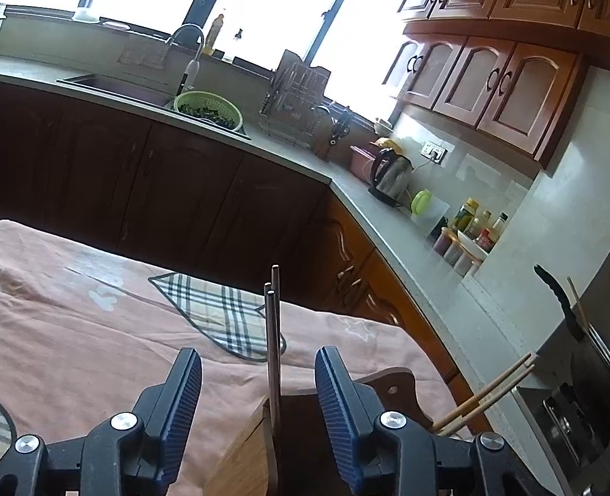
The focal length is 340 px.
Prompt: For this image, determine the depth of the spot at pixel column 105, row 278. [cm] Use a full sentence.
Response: The picture puts the spot at pixel column 105, row 278 at a depth of 39 centimetres.

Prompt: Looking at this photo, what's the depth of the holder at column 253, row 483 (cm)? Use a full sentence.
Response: The depth of the holder at column 253, row 483 is 17 centimetres.

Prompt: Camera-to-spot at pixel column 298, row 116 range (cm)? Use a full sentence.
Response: By my estimate, the spot at pixel column 298, row 116 is 188 centimetres from the camera.

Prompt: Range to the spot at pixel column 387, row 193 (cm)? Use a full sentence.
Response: From the lens, the spot at pixel column 387, row 193 is about 172 centimetres away.

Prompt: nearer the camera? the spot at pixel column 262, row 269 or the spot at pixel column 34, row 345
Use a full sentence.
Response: Looking at the spot at pixel column 262, row 269 and the spot at pixel column 34, row 345, what sits nearer the lens is the spot at pixel column 34, row 345.

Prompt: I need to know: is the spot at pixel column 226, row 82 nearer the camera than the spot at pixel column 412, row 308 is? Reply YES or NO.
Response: NO.

